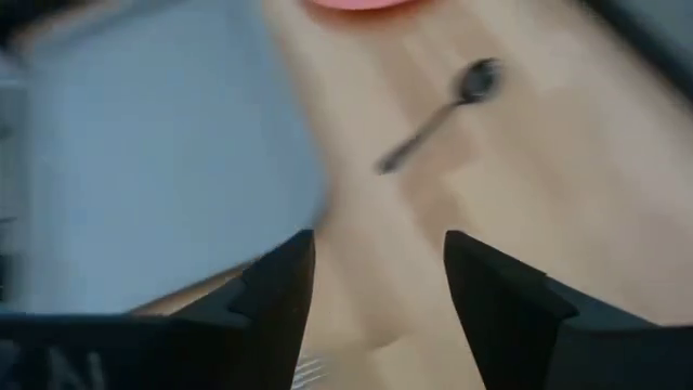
the spoon located at (474, 86) forward offset from fingertips along the tool axis:
31.1 cm.
shift to point the fingers at the spoon located at (474, 86):
Right: 13.2 cm, then up: 3.4 cm.
